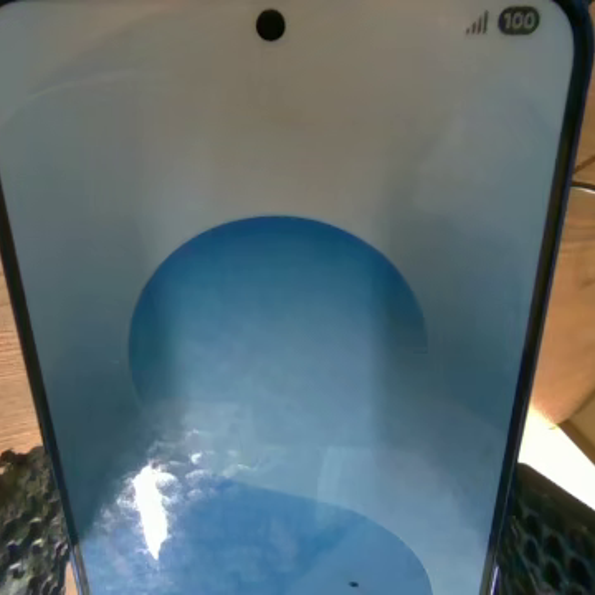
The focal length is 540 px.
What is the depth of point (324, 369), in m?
0.09
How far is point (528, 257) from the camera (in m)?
0.08
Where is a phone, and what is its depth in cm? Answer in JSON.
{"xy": [278, 164], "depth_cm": 7.6}
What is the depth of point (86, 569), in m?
0.09
